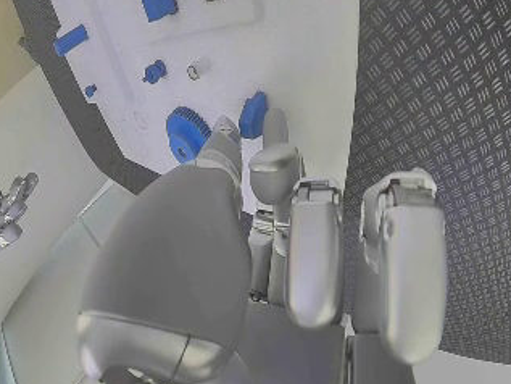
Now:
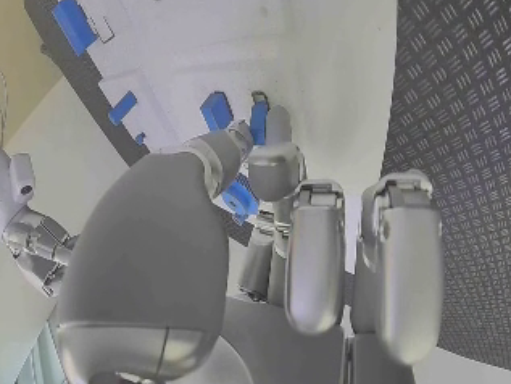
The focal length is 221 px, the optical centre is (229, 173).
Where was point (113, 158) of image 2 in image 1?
[80, 159]
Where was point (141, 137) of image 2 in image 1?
[91, 90]
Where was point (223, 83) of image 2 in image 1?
out of view
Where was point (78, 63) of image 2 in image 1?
[43, 23]
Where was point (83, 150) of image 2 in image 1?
[49, 146]
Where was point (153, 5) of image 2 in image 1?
out of view
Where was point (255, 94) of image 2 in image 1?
out of view
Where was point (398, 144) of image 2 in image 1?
out of view
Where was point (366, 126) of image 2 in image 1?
out of view
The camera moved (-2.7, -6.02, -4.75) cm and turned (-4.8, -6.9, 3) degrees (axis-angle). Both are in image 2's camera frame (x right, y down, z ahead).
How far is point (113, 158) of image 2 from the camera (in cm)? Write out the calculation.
In image 1: (80, 159)
Lens distortion: too large to triangulate
Depth by eye ≈ 147.4 cm
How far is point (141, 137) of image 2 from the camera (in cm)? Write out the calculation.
In image 1: (91, 90)
Lens distortion: too large to triangulate
Depth by eye ≈ 31.6 cm
